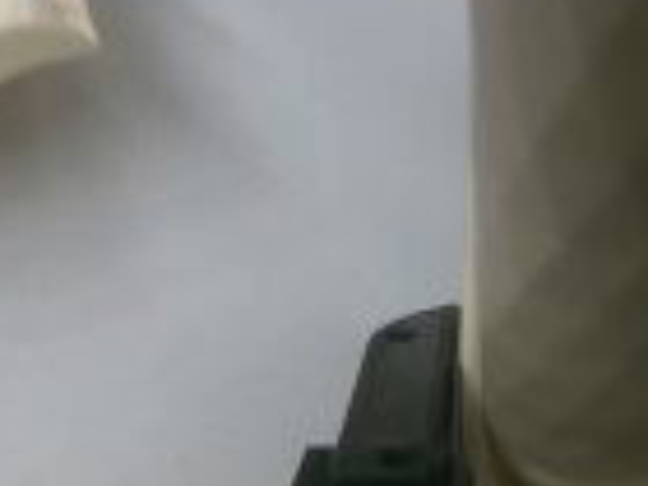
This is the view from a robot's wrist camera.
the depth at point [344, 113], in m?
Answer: Roughly 0.271m.
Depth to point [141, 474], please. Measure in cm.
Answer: Roughly 22.1cm.
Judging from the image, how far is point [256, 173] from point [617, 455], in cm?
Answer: Roughly 19.6cm.
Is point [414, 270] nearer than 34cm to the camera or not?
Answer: Yep.
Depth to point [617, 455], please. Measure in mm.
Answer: Roughly 75mm.
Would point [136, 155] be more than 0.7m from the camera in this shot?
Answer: Nope.
